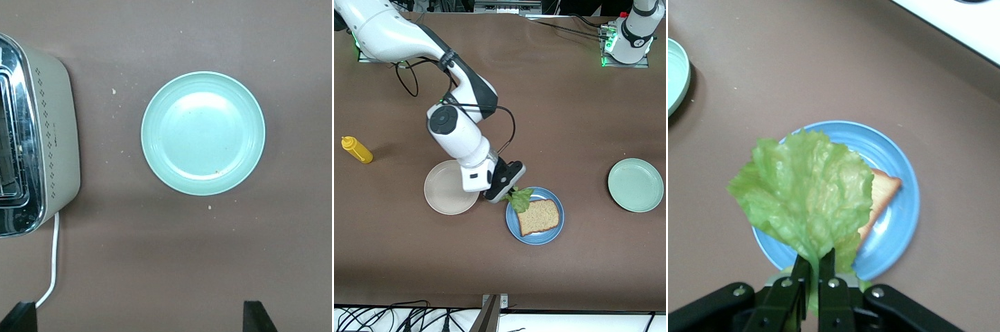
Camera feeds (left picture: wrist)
Question: from the fingertips, is the beige toaster at (x=57, y=127) under 20 cm away
Options: Yes | No
Answer: No

Question: What two moves in the plane normal to the approach direction would put the TCP in line with the pale green plate at (x=203, y=132)?
Options: left by 8 cm, down by 10 cm | right by 8 cm, up by 10 cm | left by 8 cm, up by 10 cm | right by 8 cm, down by 10 cm
Answer: right by 8 cm, up by 10 cm

Question: Along the tool's pointing axis, how far past the tip is the pale green plate at (x=203, y=132)?
Options: 116 cm | 191 cm | 42 cm | 70 cm
Answer: 42 cm

